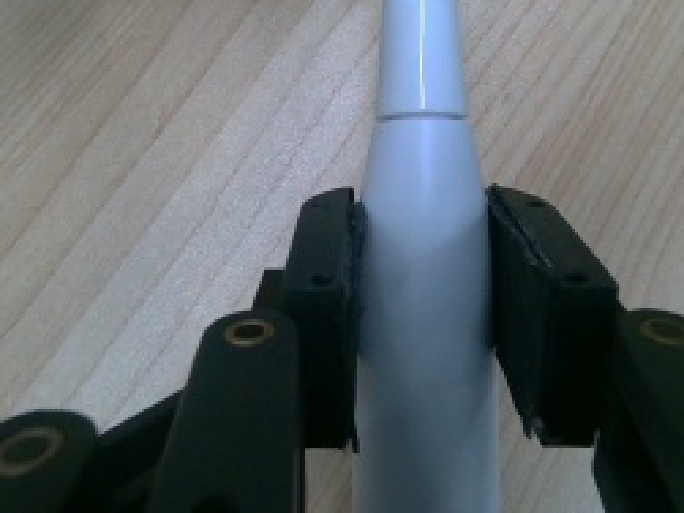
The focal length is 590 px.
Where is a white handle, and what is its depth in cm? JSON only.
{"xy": [418, 233], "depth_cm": 9.1}
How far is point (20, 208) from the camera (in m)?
0.13
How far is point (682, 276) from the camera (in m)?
0.13
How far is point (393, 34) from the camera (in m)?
0.10
